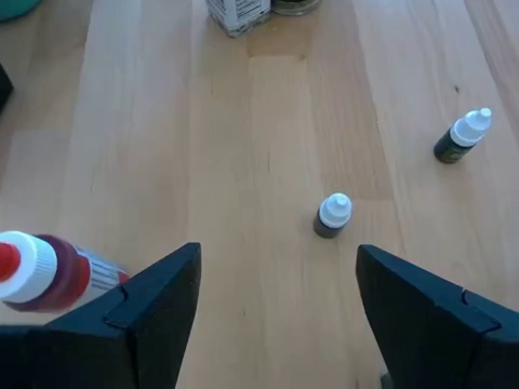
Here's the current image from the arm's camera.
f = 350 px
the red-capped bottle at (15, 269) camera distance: 5.3 in
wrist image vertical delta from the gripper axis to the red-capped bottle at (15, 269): 0.7 in down
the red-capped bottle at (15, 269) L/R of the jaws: Left
